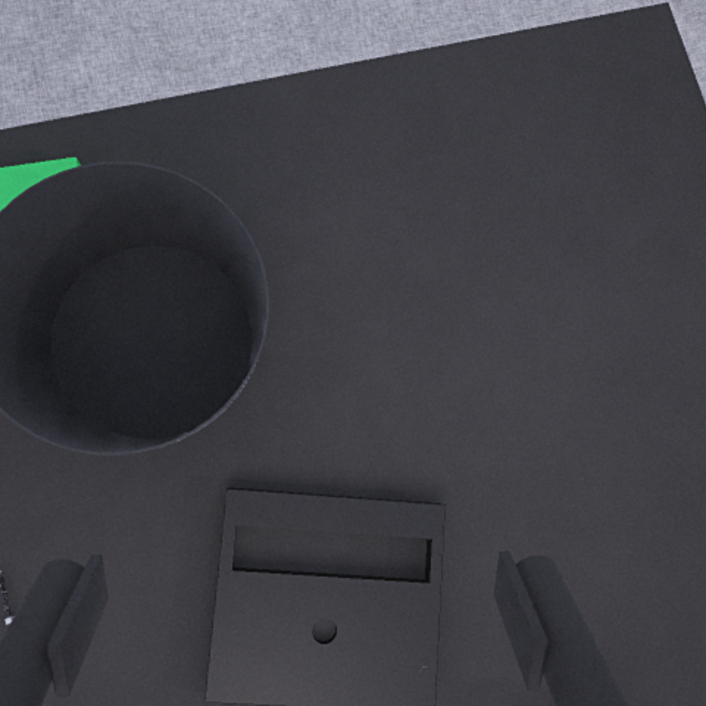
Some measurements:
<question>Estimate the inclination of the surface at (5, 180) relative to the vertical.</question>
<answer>approximately 90 deg</answer>
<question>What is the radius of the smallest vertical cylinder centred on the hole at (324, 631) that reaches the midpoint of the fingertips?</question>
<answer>approximately 7 cm</answer>
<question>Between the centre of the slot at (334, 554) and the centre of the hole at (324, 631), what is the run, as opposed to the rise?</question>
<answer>approximately 4 cm</answer>
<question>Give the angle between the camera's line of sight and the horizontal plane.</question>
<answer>approximately 78 deg</answer>
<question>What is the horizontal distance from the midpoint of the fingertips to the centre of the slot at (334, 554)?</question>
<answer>approximately 4 cm</answer>
